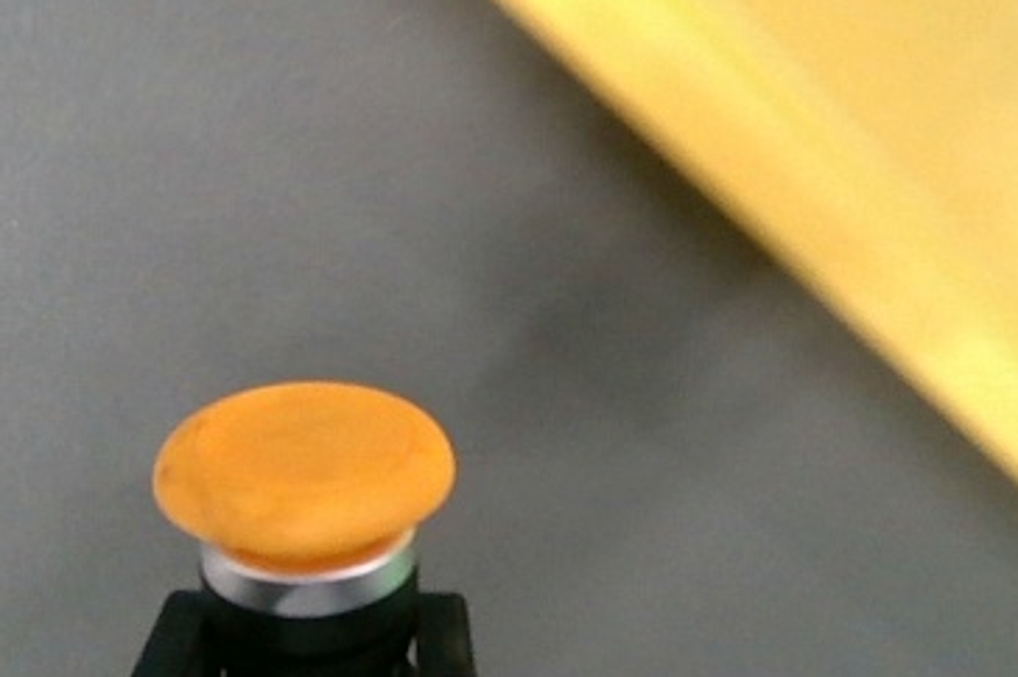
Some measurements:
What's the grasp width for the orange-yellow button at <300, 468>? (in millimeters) Approximately 38 mm.
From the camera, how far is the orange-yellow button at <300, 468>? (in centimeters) Approximately 13.6 cm.
